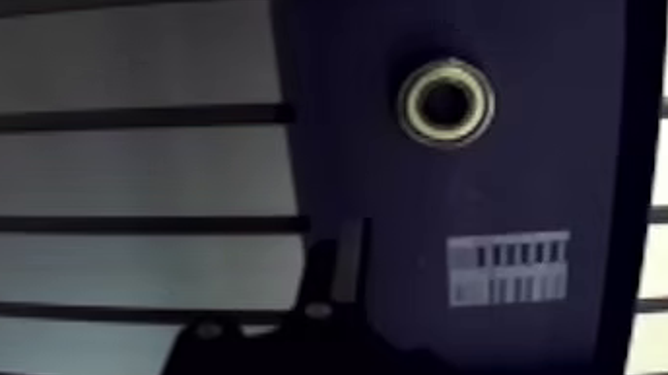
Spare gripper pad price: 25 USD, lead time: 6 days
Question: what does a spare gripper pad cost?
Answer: A spare gripper pad costs 25 USD.

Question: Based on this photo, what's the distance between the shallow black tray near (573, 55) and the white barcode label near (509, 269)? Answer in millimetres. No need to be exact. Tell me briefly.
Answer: About 95 mm apart.

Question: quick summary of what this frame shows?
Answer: A dark navy tray-like surface with a pale round ring and a barcode label on it, pale panels split by dark bars on either side, and a black gripper at the bottom edge.

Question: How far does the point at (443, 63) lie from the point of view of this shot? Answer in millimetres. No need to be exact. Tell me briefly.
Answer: 250 mm.

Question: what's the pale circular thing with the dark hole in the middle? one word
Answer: Ring

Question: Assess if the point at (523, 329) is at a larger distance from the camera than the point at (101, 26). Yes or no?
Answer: yes

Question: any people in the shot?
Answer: No, nobody in view.

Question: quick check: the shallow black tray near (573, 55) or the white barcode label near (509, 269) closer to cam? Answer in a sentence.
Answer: The shallow black tray is nearer.

